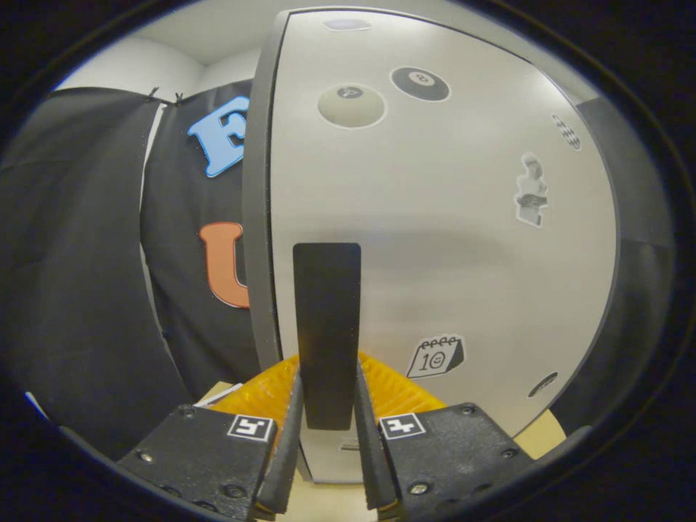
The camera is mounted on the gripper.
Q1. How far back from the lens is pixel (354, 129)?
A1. about 11.4 cm

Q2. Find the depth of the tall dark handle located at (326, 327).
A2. about 10.5 cm

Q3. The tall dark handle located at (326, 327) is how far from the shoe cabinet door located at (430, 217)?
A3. about 8.4 cm

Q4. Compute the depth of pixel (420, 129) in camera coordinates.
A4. about 11.2 cm

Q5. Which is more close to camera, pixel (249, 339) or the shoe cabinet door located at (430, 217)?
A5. the shoe cabinet door located at (430, 217)

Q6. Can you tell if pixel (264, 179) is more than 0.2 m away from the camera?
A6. no

